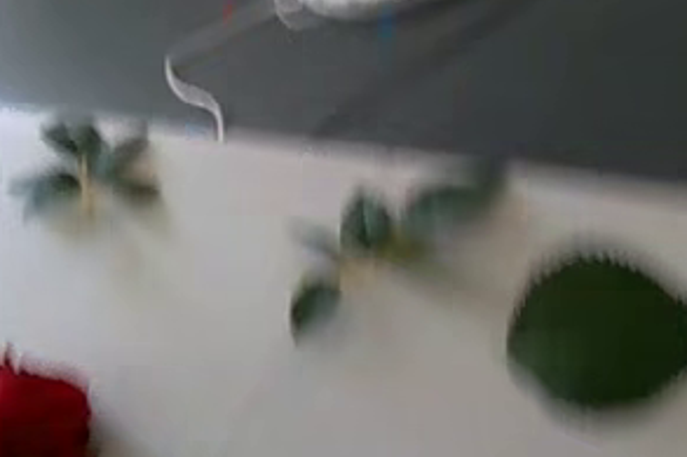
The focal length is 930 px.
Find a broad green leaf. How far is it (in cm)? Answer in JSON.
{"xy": [580, 329], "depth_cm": 45.6}
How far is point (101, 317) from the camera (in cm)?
58.8
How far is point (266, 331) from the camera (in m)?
0.54
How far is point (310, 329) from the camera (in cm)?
53.3
